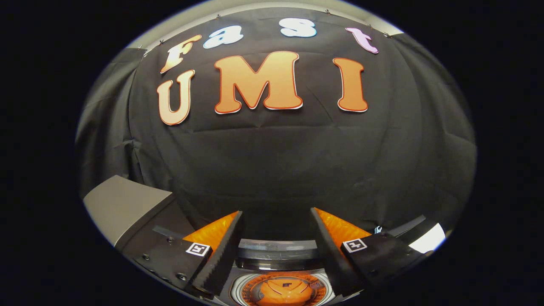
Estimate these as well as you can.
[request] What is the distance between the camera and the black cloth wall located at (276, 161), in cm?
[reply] 58.6 centimetres
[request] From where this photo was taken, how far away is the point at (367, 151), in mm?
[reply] 551 millimetres
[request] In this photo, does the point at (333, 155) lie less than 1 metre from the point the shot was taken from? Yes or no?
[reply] Yes
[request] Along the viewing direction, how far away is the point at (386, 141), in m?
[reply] 0.527 metres
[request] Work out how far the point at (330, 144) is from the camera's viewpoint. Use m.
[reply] 0.552 metres
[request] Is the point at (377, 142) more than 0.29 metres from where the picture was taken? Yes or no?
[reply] Yes
